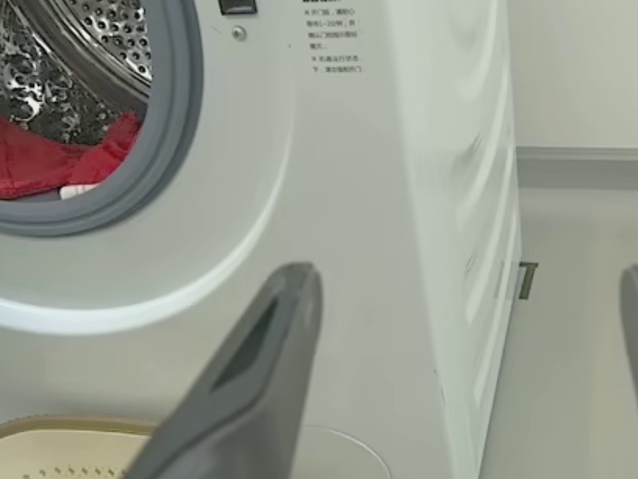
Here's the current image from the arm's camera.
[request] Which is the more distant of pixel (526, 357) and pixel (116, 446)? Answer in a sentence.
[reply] Pixel (526, 357) is further.
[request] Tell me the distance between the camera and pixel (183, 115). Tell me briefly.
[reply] Roughly 45.8 cm.
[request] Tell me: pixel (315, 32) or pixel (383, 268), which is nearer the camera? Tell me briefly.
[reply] Pixel (315, 32), by the look of it.
